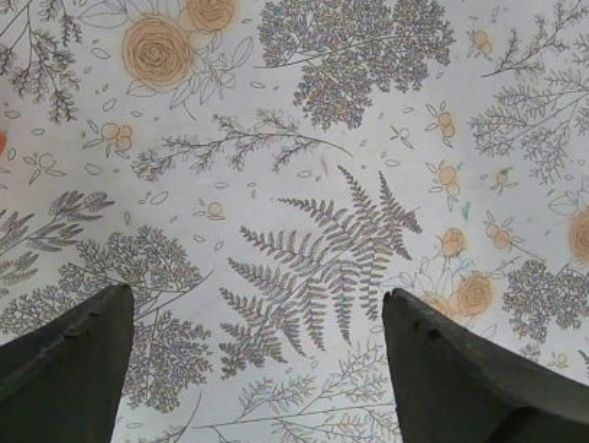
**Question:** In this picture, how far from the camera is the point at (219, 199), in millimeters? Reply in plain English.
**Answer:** The camera sees the point at (219, 199) at a depth of 325 mm.

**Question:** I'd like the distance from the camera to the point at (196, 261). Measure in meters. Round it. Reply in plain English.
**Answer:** The point at (196, 261) sits 0.32 m from the camera.

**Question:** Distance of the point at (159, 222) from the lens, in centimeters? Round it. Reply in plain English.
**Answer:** From the lens, the point at (159, 222) is about 31 cm away.

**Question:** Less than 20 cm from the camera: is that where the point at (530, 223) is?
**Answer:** no

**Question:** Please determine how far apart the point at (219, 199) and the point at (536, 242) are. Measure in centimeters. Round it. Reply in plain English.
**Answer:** The direct distance between the point at (219, 199) and the point at (536, 242) works out to 23 cm.

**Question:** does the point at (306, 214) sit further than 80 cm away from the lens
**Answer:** no

